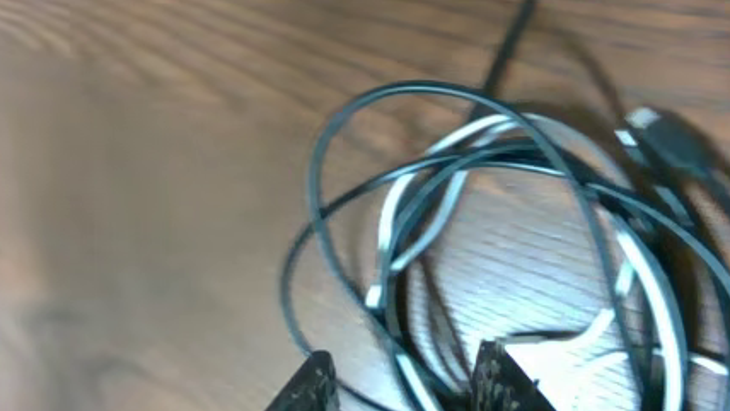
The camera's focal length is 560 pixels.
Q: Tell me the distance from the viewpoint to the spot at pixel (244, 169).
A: About 32.0cm.
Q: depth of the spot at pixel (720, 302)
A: About 18.6cm.
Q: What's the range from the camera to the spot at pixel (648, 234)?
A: About 19.6cm.
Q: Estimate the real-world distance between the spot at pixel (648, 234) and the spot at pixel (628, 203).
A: About 1.4cm.
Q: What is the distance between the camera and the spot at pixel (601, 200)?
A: About 19.9cm.
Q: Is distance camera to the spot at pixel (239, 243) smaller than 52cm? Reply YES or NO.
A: YES.
